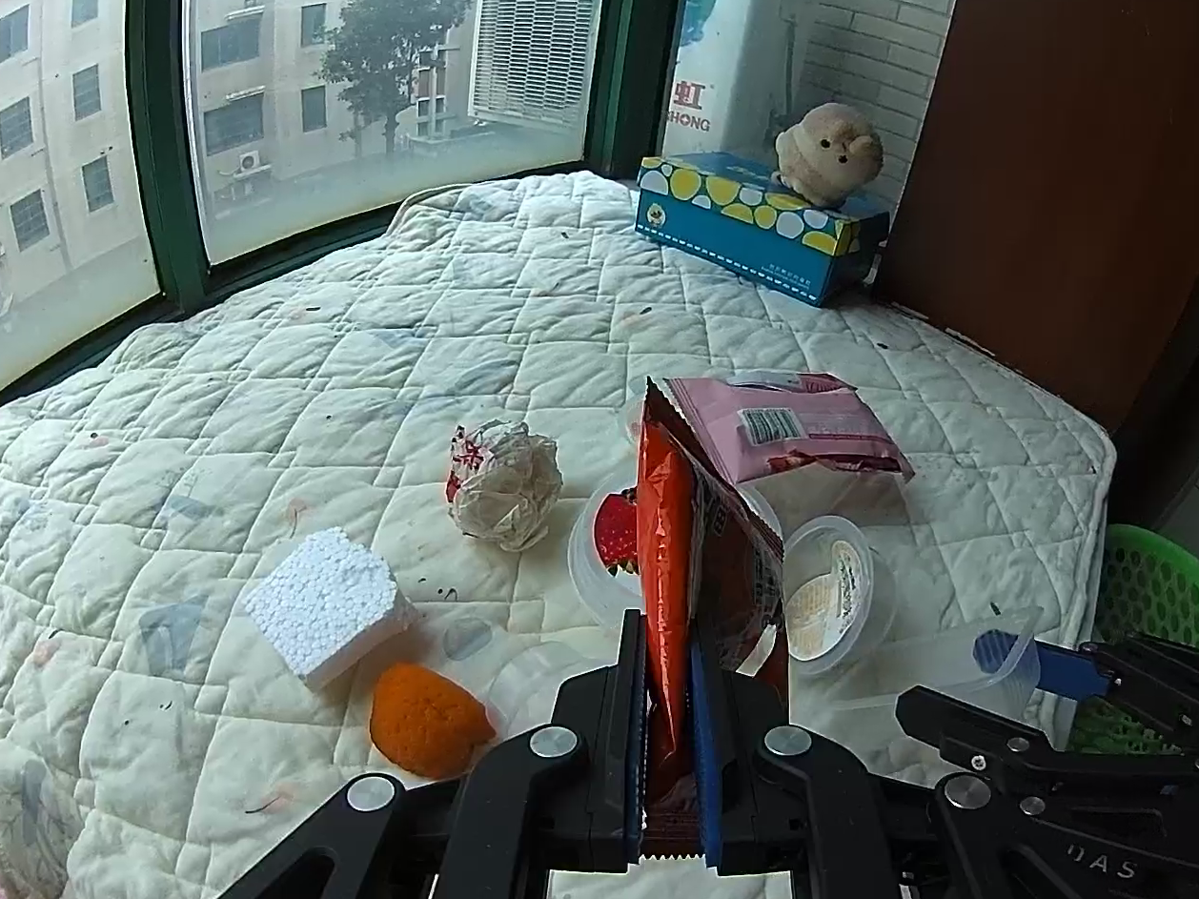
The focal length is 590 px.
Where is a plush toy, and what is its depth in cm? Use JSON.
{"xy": [828, 150], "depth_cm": 42.5}
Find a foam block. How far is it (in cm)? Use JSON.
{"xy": [328, 602], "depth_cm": 21.1}
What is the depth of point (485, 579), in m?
0.264
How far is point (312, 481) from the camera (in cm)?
29.1
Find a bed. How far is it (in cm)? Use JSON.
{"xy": [566, 331], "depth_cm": 43.0}
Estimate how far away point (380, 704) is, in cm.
19.3
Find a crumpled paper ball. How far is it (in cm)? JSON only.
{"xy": [504, 493], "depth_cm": 24.9}
